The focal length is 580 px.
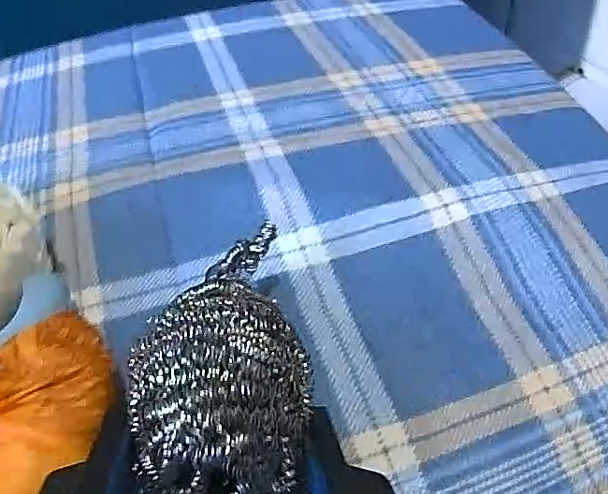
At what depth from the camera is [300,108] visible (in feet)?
0.725

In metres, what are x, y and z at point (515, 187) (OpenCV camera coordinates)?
(0.074, -0.021, 0.191)

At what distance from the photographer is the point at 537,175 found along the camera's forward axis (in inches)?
7.73

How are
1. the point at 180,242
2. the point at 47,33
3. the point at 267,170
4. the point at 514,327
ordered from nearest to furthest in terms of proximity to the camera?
the point at 514,327 < the point at 180,242 < the point at 267,170 < the point at 47,33

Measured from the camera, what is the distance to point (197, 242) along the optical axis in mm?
173

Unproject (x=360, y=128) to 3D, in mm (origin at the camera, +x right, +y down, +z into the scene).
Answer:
(22, -44, 212)

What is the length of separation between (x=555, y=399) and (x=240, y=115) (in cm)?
15.0

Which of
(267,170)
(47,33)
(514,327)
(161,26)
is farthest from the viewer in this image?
(47,33)

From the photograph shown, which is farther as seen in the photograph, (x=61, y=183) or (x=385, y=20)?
(x=385, y=20)

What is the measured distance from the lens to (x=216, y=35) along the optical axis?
0.269m

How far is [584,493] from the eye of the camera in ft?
0.396

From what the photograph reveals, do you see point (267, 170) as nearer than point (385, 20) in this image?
Yes

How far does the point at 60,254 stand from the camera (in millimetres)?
169

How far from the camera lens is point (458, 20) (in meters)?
0.285

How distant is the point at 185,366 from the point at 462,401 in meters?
0.072

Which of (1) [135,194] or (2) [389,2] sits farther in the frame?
(2) [389,2]

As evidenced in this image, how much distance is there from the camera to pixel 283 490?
10.6cm

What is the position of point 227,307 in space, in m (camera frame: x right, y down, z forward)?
(-0.016, 0.013, 0.121)

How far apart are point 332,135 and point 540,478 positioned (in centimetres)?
13.7

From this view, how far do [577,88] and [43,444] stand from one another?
1.413 metres

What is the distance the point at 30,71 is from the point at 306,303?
7.56 inches

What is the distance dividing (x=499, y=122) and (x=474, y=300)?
91 millimetres

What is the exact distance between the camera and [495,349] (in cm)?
14.9
